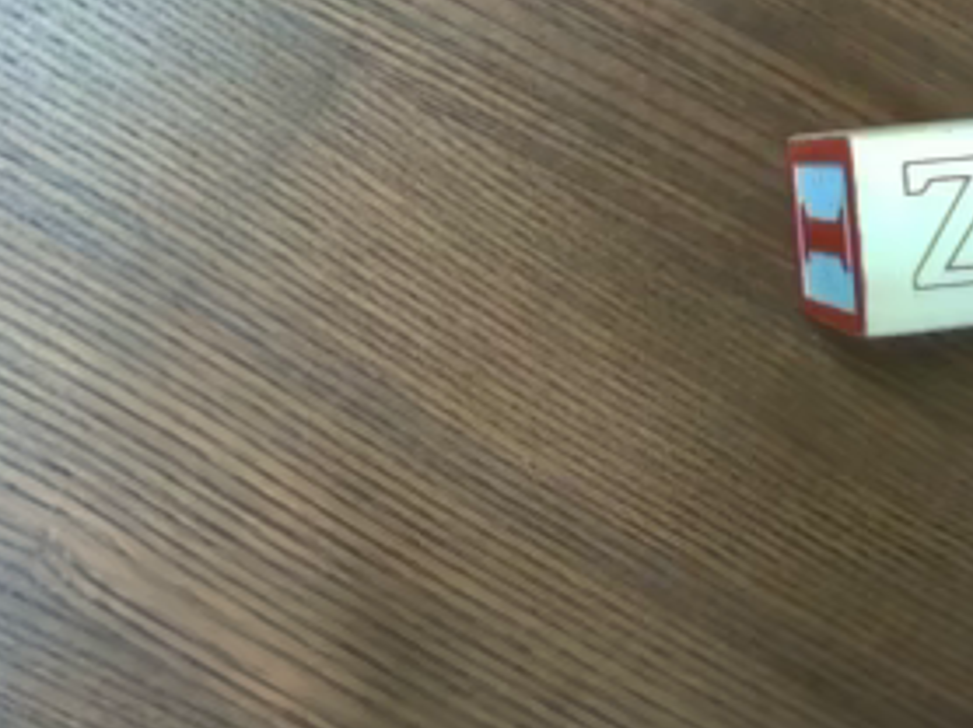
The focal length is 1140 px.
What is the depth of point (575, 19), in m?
0.189
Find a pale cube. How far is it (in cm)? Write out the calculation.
Location: (925, 194)
Opposite edges: (918, 123), (935, 329)
Size in the image = √((935 − 918)² + (329 − 123)²) = 207 px
Actual size ≈ 3.0 cm
Distance from the camera = focal length × actual size / size in the image = 1140 × 3.0 / 207 = 16.5 cm
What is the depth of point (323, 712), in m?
0.189
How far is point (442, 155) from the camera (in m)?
0.187
